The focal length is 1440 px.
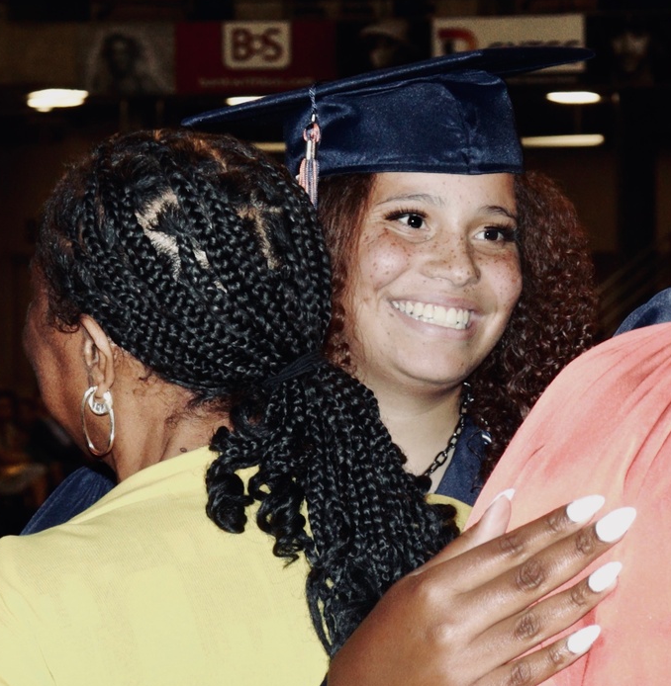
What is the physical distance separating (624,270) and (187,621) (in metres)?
11.6

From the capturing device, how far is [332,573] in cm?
120

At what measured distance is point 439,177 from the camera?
206 centimetres

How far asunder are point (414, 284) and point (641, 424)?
1103 millimetres

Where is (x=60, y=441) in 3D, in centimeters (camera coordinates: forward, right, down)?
(630, -121, 43)

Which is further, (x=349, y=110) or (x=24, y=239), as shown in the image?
(x=24, y=239)

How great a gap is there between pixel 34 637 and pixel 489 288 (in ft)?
3.67

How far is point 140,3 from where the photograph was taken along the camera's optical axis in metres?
13.1

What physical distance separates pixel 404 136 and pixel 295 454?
0.90 meters

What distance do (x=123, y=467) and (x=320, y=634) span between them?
10.4 inches

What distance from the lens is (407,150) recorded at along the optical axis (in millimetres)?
2049

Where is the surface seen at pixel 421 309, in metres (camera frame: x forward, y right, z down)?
(2.02, 0.12, -0.05)

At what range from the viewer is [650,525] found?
0.91 m

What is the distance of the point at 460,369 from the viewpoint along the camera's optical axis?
204 centimetres

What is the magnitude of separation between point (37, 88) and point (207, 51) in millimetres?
1456

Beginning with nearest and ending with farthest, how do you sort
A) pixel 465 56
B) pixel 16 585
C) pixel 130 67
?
1. pixel 16 585
2. pixel 465 56
3. pixel 130 67

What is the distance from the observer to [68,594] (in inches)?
43.1

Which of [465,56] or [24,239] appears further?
[24,239]

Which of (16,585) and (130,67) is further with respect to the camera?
(130,67)

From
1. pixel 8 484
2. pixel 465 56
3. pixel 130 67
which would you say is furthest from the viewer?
pixel 130 67

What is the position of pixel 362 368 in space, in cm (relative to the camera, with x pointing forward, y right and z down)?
(207, 4, 4)

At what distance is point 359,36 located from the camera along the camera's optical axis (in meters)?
11.5

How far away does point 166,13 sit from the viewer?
515 inches
